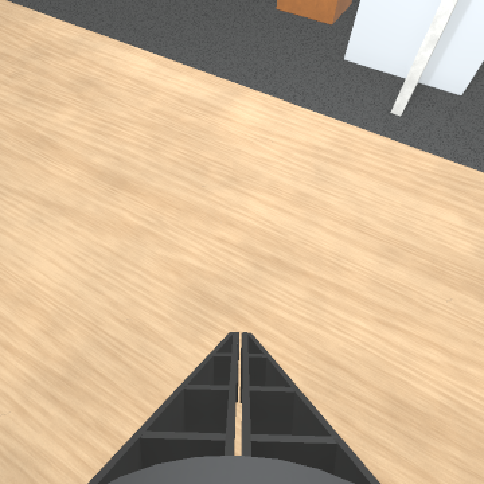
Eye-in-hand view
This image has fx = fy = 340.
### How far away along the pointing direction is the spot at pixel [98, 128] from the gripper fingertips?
The spot at pixel [98, 128]: 18.4 centimetres.

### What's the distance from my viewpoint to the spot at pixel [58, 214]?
Somewhere near 25.3 centimetres.

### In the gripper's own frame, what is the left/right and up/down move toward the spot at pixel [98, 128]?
You'd go 13.2 centimetres to the left and 10.3 centimetres up.

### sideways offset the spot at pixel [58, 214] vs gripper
Just about 13.8 centimetres to the left.

